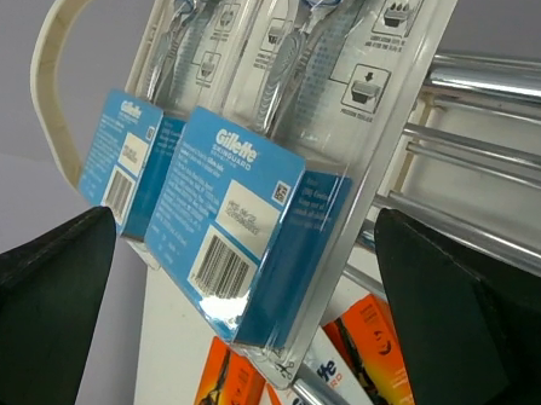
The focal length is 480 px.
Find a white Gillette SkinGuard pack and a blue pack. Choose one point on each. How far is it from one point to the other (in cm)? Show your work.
White Gillette SkinGuard pack: pixel (270, 186), depth ≈ 16.9 cm
Blue pack: pixel (243, 218), depth ≈ 17.5 cm
Offset in the image plane ≈ 1.5 cm
Depth offset = 17.5 - 16.9 = 0.6 cm
Straight-line distance = √(offset in the image plane² + depth offset²) = √(1.5² + 0.6²) = 1.6 cm
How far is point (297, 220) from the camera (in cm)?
16.3
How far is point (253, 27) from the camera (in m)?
0.236
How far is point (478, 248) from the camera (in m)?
0.475
